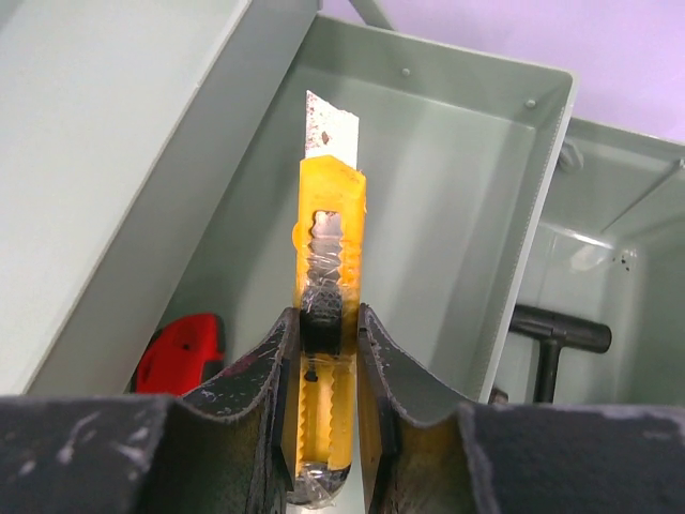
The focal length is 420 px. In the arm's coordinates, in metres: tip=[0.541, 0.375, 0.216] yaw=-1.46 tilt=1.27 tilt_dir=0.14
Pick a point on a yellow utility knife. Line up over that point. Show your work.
Yellow utility knife: at (326, 269)
Spot straight below the gripper: (332, 317)
Error right in the picture ≈ 0.000 m
Error up in the picture ≈ 0.011 m
Picture right, in the arm's axes = (cos(yaw), sin(yaw)) = (cos(-1.46), sin(-1.46)) = (0.111, -0.994)
Picture up, in the arm's axes = (-sin(yaw), cos(yaw)) = (0.994, 0.111)
Move = error right × picture right + error up × picture up = 0.000 × (0.111, -0.994) + 0.011 × (0.994, 0.111) = (0.011, 0.001) m
Target = tip + move = (0.541, 0.375) + (0.011, 0.001) = (0.552, 0.376) m
Length of the move = √(0.011² + 0.001²) = 0.011 m
Lined up before moving (within 0.02 m)? 0.011 < 0.02, so yes
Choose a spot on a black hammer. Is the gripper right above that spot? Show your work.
Black hammer: at (562, 333)
Spot straight below the gripper: (332, 317)
Error right in the picture ≈ 0.150 m
Error up in the picture ≈ 0.028 m (as if seen from straight overhead; perspective puts the point's pixel below the landing spot)
Picture right, in the arm's axes = (cos(yaw), sin(yaw)) = (cos(-1.46), sin(-1.46)) = (0.111, -0.994)
Picture up, in the arm's axes = (-sin(yaw), cos(yaw)) = (0.994, 0.111)
Move = error right × picture right + error up × picture up = 0.150 × (0.111, -0.994) + 0.028 × (0.994, 0.111) = (0.044, -0.146) m
Target = tip + move = (0.541, 0.375) + (0.044, -0.146) = (0.585, 0.229) m
Length of the move = √(0.044² + (-0.146)²) = 0.152 m
Lined up (within 0.02 m)? 0.152 ≥ 0.02, so no
